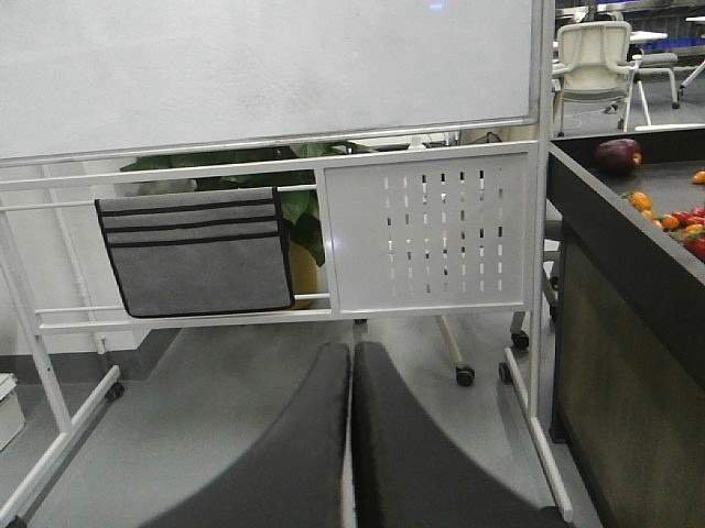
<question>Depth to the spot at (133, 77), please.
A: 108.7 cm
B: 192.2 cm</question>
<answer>A: 108.7 cm</answer>
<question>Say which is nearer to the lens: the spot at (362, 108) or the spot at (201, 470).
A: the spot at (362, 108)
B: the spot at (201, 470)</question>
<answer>A: the spot at (362, 108)</answer>
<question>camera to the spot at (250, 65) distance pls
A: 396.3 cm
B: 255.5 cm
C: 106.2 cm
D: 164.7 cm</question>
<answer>C: 106.2 cm</answer>
